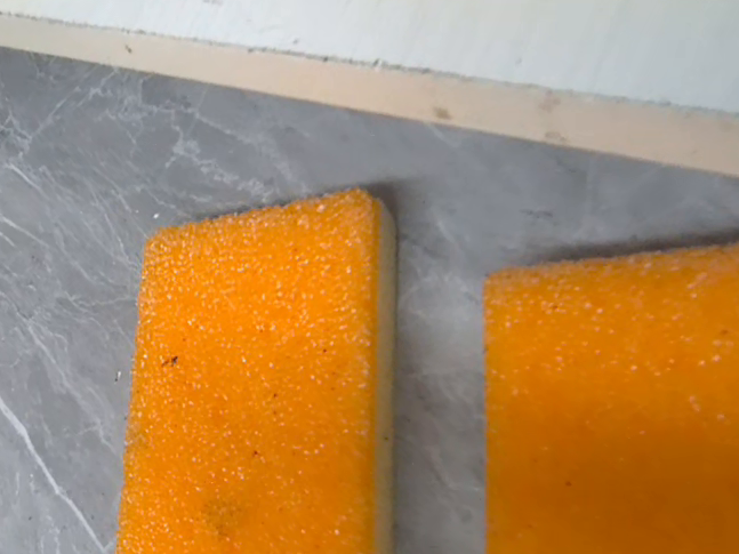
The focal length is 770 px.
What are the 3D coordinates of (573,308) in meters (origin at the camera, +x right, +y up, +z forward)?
(0.040, -0.008, 0.187)

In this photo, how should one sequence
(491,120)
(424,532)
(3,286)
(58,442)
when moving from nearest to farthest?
(491,120), (424,532), (58,442), (3,286)

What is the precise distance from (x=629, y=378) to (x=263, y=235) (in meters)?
0.093

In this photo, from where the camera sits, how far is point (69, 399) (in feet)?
0.768

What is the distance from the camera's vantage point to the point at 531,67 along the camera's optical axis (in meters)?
0.160

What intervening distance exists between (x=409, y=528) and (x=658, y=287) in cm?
7.2

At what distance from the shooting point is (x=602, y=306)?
0.185 meters

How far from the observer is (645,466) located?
6.70 inches

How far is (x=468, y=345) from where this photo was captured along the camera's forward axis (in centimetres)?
21.1

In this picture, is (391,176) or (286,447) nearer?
(286,447)

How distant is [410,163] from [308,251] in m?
0.044

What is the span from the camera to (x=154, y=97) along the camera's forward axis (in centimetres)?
27.4

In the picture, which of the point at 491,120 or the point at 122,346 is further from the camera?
the point at 122,346

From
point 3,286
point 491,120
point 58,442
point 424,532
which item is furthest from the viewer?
point 3,286

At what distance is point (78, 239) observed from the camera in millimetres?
260

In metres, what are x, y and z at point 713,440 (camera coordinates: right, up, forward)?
(0.062, -0.031, 0.170)

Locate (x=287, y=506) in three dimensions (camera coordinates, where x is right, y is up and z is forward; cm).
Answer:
(-2.0, -5.2, 18.3)

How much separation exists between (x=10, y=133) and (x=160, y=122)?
0.071 meters

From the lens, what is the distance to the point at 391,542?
0.193 meters

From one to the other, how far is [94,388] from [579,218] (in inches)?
5.61

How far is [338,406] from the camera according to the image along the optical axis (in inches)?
7.46

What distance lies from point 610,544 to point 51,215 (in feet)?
0.665

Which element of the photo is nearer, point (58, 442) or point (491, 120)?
point (491, 120)
